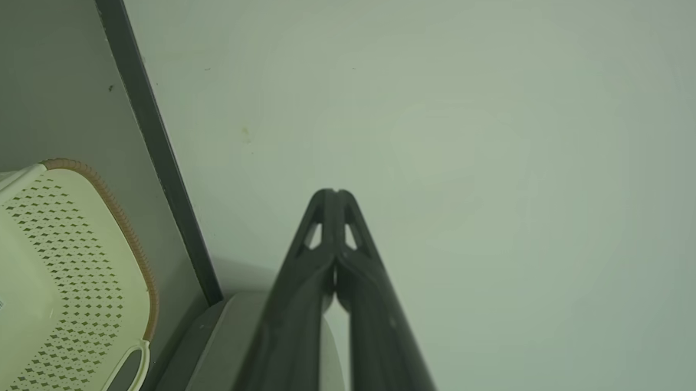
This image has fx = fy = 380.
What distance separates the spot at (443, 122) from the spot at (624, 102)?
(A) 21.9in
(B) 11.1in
B
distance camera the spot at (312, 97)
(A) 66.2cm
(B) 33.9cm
A
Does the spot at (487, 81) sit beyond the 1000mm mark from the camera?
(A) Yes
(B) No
B
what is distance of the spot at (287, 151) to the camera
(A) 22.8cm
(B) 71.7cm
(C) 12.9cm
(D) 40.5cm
B
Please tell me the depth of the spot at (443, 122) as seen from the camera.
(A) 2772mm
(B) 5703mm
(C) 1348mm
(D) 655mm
D
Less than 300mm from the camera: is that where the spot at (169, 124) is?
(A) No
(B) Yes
A
